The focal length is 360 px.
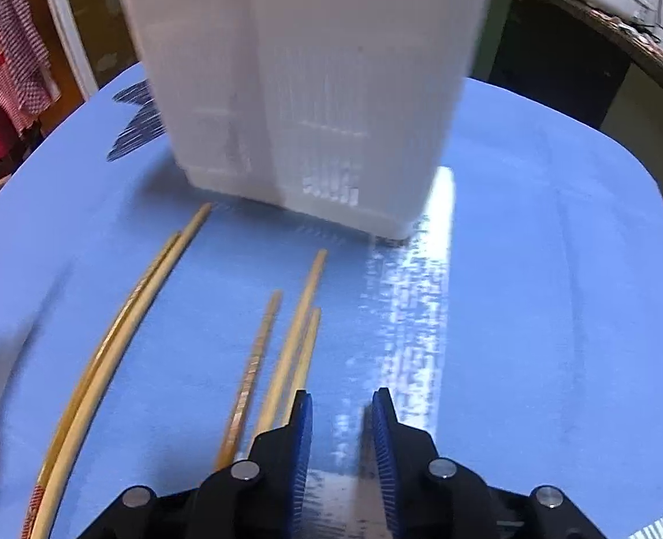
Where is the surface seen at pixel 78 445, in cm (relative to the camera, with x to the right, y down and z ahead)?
(-11.3, 7.2, 11.3)

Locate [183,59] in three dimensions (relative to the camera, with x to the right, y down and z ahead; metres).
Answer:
(-0.060, -0.088, 0.119)

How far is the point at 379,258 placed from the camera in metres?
0.168

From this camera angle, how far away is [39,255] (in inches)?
6.85

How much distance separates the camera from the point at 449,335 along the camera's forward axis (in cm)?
14.6

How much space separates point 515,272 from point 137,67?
1.461ft

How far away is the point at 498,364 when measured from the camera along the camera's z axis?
0.138m

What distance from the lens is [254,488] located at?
69mm

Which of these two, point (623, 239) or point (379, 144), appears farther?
point (623, 239)

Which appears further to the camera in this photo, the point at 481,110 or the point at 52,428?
the point at 481,110

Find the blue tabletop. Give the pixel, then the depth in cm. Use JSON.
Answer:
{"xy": [542, 294], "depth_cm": 15.8}

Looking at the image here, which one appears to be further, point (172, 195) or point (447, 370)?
point (172, 195)

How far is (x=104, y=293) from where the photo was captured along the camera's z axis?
15.7cm

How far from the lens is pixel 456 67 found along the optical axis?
94mm

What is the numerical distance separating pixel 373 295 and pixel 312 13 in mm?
116

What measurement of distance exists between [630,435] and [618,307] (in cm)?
7.4

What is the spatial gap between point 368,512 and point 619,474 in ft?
0.406

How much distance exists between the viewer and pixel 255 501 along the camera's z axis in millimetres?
66
